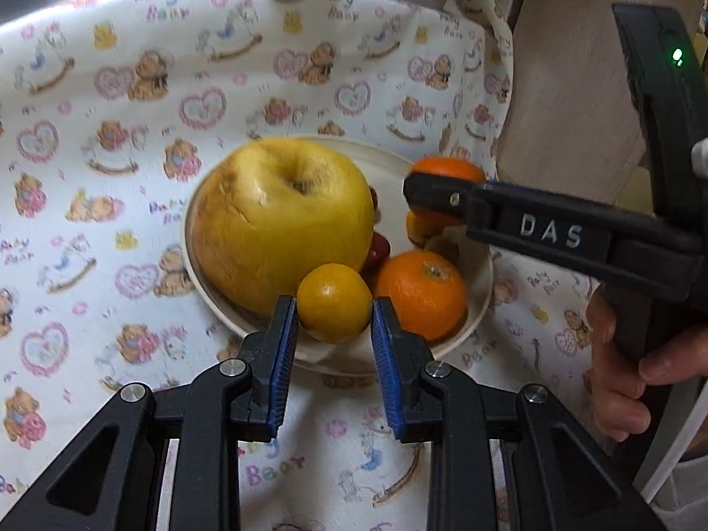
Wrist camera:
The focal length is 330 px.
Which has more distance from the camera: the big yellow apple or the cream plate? cream plate
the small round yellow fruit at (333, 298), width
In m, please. 0.027
